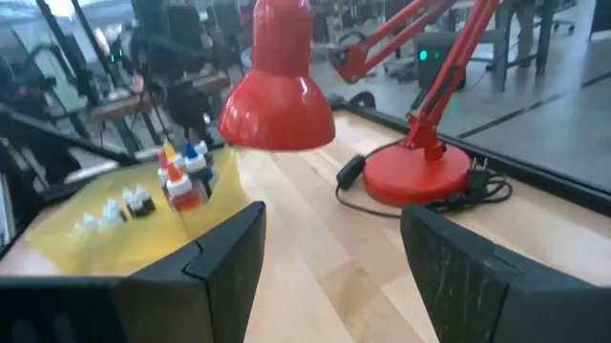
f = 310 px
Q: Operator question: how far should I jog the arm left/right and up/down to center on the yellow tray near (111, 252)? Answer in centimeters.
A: left: 27.3 cm / down: 19.5 cm
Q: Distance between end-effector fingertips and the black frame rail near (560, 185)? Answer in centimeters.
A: ~35.6 cm
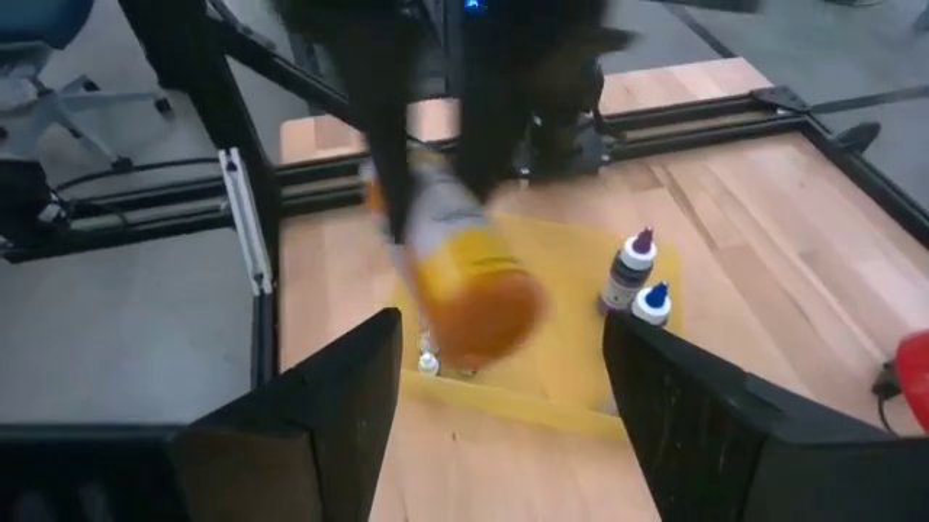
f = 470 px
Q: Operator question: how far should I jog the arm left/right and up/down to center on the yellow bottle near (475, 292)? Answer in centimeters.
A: left: 0.7 cm / up: 0.4 cm
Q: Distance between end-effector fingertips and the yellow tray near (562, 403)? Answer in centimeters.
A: ~34.0 cm
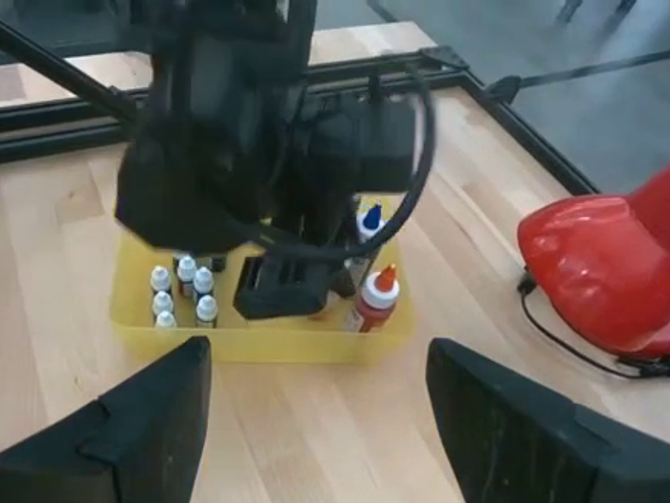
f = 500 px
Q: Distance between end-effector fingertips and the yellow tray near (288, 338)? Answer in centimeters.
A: ~31.7 cm
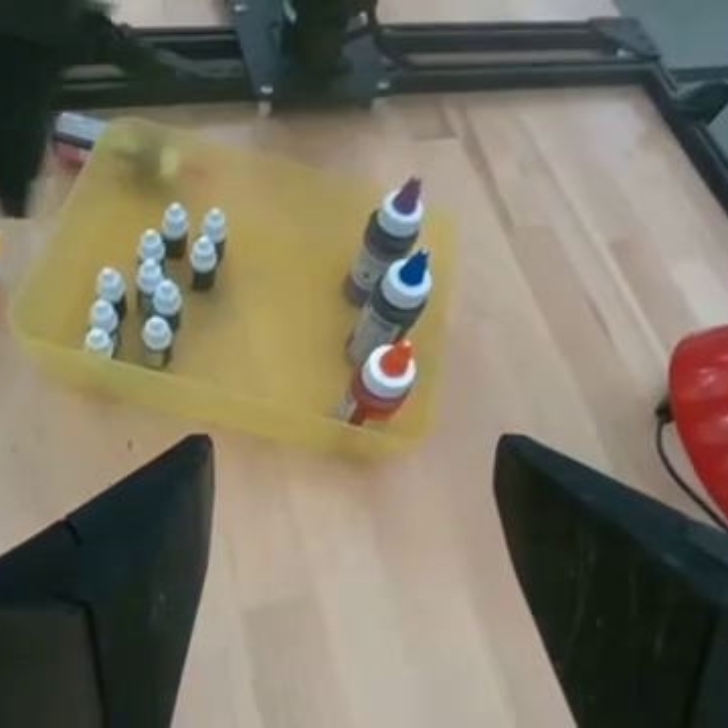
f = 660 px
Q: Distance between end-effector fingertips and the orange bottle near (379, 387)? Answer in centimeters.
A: ~25.4 cm
